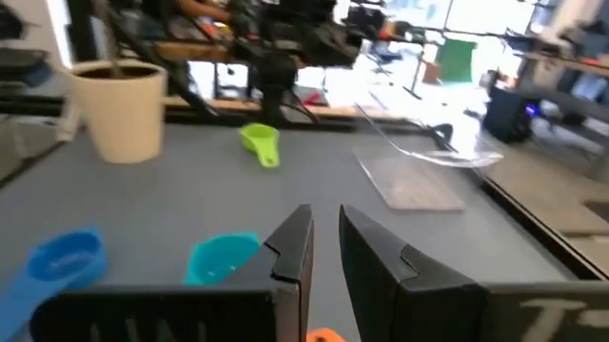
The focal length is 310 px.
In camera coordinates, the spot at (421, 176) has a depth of 56.5 cm.
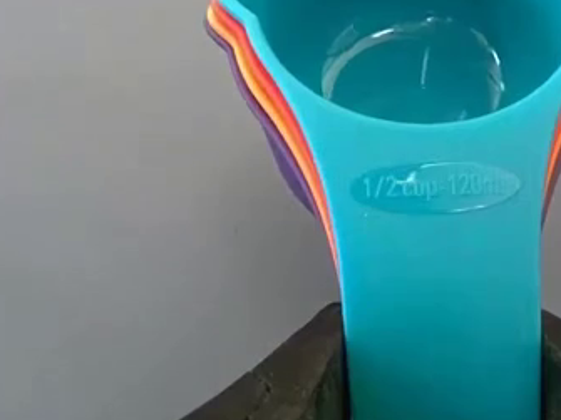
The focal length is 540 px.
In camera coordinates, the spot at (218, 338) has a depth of 18.9 cm.
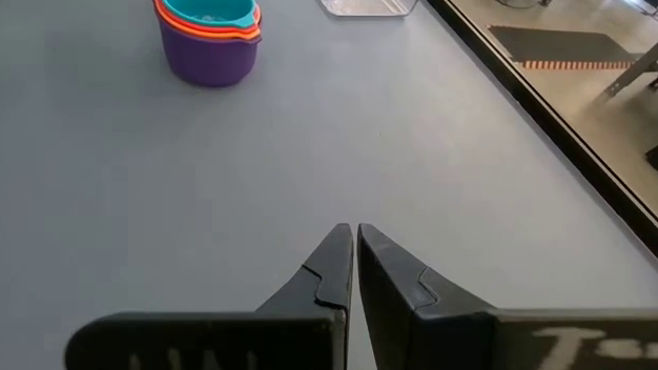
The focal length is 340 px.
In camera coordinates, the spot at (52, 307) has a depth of 18.8 cm.
